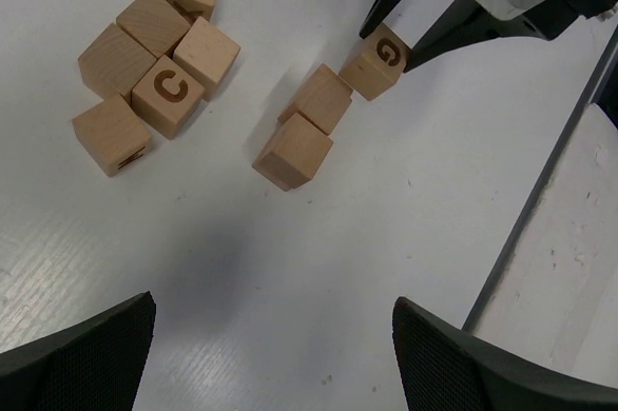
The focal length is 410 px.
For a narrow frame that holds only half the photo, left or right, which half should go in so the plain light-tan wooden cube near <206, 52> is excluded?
Right.

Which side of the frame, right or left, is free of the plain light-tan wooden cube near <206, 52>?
Right.

